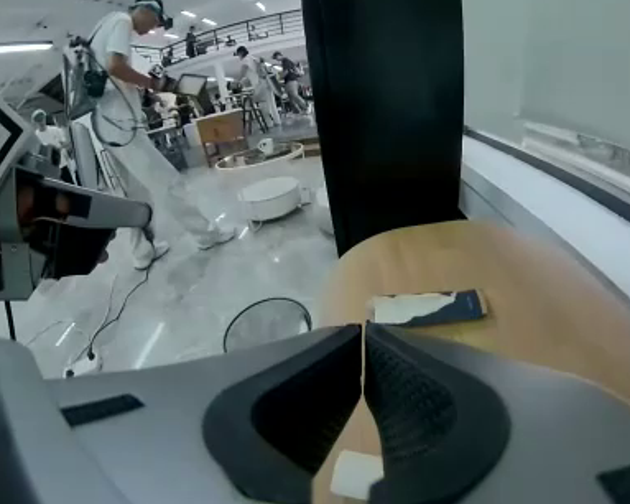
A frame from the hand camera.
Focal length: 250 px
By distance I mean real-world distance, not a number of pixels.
- Please determine how far apart the point at [433, 32] and the point at [444, 244] are.
- 506 mm
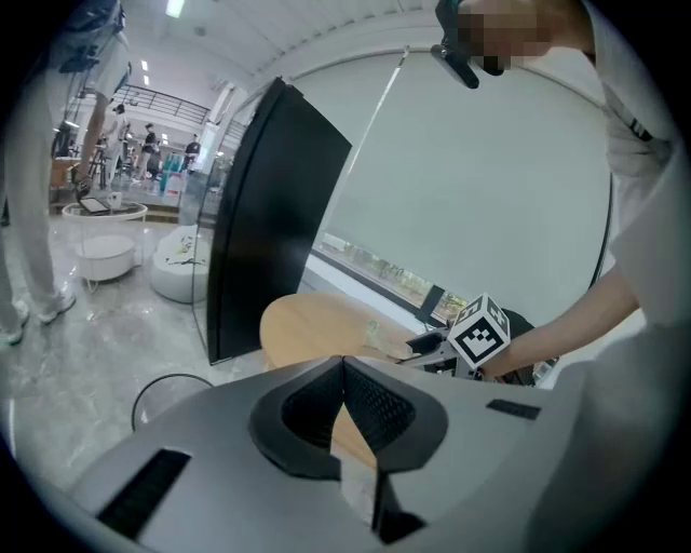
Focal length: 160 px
- Please determine how far apart the point at [219, 347] and the point at [267, 355] are.
- 469 mm
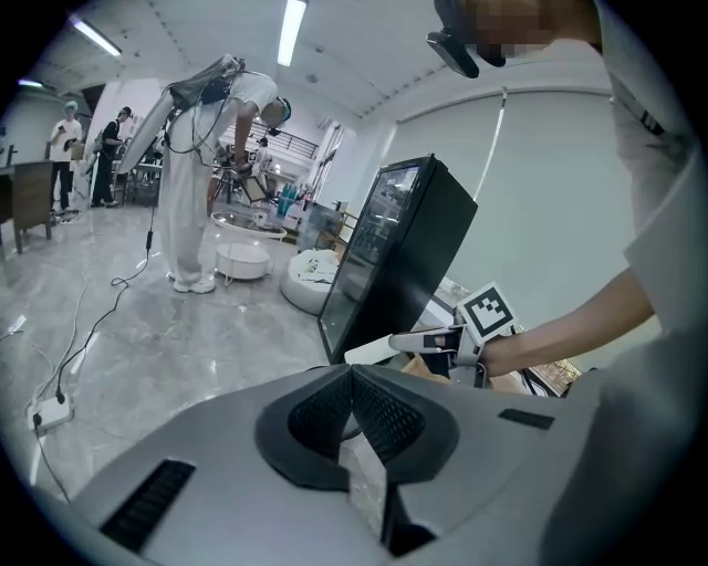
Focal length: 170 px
- Please determine how far apart the point at [326, 356] and the point at [440, 302] are.
- 1016 mm
